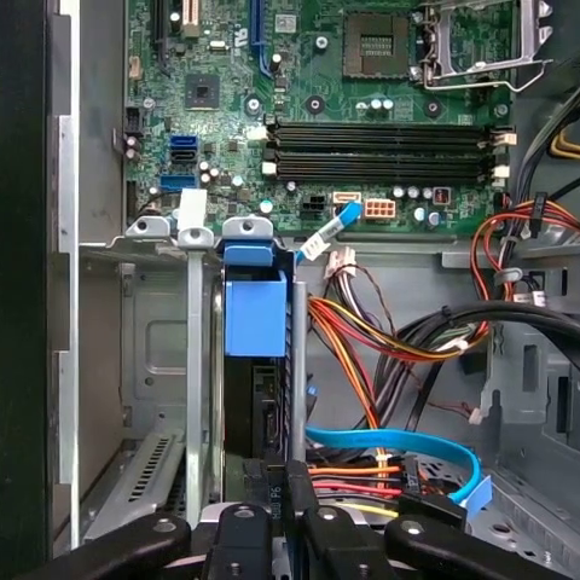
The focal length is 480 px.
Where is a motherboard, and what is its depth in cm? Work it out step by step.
Pixel: (290, 108)
Endpoints: (126, 117), (508, 117)
Size in the image = 508 - 126 = 382 px
Physical size ≈ 24.1 cm
Distance from the camera = focal length * physical size / size in the image = 480 * 24.1 / 382 = 30.3 cm
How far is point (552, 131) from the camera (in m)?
0.288
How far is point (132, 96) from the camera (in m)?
0.301
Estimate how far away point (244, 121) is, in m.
0.302
